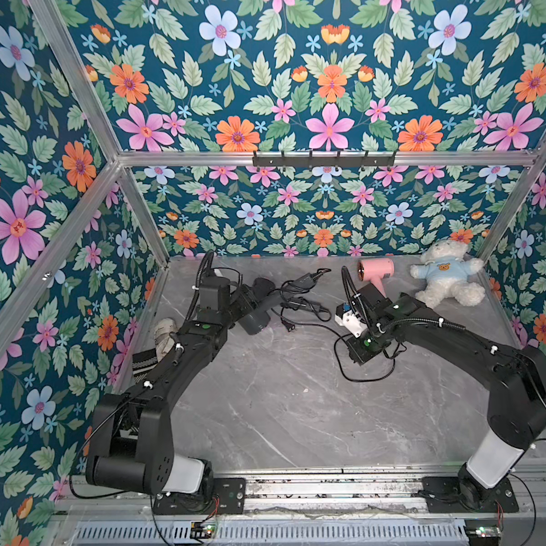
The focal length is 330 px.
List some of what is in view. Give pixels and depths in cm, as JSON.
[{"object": "black hook rail", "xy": [283, 161], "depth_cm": 93.4}, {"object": "black white striped sock", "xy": [141, 360], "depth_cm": 96.2}]
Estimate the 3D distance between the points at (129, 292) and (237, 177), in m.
0.501
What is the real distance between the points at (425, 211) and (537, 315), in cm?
46.1
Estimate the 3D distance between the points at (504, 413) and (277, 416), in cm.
55.7
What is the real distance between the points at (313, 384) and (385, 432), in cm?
22.0
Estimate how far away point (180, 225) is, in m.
1.149
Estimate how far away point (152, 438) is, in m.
0.430
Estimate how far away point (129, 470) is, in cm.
43.1
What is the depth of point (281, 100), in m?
0.840
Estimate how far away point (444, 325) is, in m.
0.564
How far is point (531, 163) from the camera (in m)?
0.946
